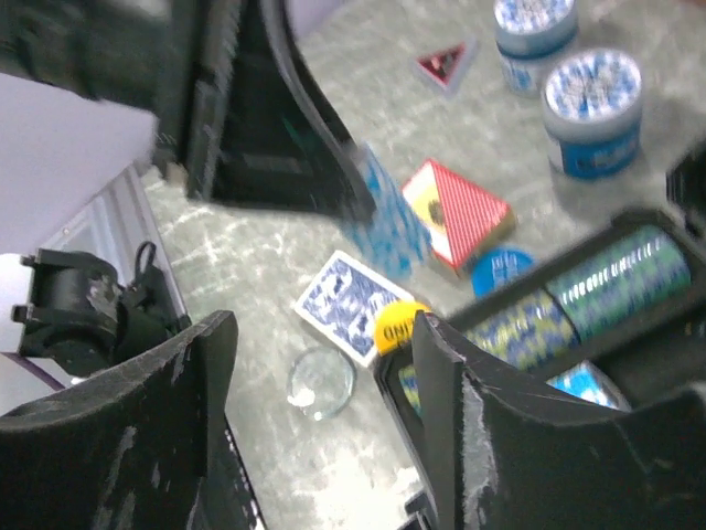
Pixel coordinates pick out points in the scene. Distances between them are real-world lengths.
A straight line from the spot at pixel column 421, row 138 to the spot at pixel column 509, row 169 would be 9.4 cm long.
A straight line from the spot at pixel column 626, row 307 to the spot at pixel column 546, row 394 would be 22.6 cm long.
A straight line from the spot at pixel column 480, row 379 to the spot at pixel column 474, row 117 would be 40.1 cm long.
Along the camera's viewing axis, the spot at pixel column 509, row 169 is 40.9 cm out.
